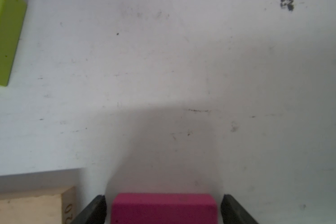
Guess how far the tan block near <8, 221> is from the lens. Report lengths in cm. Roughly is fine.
8

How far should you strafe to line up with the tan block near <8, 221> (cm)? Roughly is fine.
left 9

